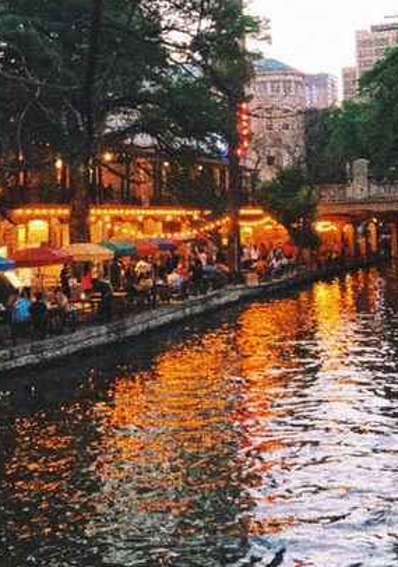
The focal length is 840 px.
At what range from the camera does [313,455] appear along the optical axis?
1349cm

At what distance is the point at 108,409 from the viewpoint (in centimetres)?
1717

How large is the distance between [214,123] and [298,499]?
917 inches

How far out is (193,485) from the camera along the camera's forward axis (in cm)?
1200

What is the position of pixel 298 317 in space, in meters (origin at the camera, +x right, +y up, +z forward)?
(3.74, -1.30, 31.98)

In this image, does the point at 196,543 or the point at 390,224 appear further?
the point at 390,224

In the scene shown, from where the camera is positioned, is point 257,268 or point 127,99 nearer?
point 127,99

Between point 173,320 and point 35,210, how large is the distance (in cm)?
1245

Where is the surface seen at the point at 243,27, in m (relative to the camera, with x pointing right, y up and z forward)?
(1.74, 10.03, 33.25)

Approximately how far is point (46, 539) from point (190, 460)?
3.79 meters

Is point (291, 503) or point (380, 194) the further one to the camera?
point (380, 194)

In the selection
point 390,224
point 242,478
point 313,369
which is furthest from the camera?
point 390,224

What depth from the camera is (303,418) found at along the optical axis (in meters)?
16.1

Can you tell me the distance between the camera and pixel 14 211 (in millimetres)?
40440

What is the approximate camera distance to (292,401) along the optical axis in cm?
1752

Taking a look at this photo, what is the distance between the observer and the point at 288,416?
16225 millimetres

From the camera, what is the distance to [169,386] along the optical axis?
19487 millimetres

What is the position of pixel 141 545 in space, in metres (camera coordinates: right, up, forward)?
(-0.67, -3.06, 9.71)

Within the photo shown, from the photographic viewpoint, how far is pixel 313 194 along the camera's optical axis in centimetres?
5677

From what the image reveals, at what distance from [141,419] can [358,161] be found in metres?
45.8

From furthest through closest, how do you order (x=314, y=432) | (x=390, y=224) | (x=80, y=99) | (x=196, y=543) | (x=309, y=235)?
(x=390, y=224) > (x=309, y=235) > (x=314, y=432) > (x=196, y=543) > (x=80, y=99)

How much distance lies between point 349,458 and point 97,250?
55.9 ft

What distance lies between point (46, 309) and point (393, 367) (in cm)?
988
